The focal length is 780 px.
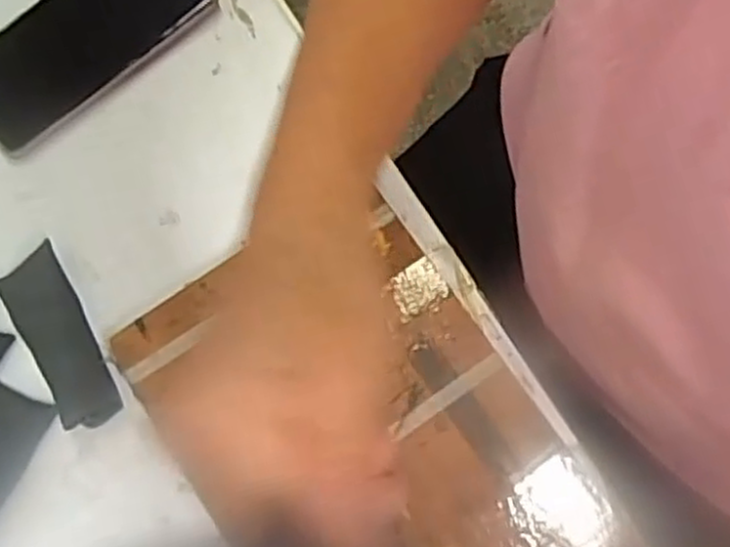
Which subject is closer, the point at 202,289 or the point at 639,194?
the point at 639,194

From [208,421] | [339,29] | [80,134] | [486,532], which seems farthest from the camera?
[80,134]

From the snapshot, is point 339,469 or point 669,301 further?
point 669,301

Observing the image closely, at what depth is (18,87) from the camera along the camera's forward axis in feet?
1.54

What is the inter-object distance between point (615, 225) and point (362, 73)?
0.474 feet

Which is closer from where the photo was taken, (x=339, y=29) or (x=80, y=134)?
(x=339, y=29)

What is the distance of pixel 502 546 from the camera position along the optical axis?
422 millimetres

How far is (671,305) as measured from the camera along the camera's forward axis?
336mm

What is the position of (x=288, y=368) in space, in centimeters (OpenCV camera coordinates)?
(-1.9, 2.4, 19.6)

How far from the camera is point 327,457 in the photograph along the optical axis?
193 mm

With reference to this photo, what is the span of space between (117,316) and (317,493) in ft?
0.96

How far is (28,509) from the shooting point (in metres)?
0.44

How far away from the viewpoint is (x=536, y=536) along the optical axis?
1.395 feet

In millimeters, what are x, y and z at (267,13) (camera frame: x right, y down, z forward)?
(-63, -168, 492)

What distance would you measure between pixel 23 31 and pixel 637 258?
38.8 cm

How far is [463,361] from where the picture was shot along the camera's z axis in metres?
0.44

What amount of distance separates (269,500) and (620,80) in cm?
19.8

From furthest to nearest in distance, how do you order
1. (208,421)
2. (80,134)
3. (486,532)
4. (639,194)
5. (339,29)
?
1. (80,134)
2. (486,532)
3. (639,194)
4. (339,29)
5. (208,421)

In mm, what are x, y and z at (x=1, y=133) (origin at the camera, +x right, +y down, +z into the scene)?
(-221, -85, 466)

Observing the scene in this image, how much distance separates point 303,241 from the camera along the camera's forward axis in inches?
8.56

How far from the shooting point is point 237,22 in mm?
490

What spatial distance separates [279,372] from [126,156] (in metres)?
0.32
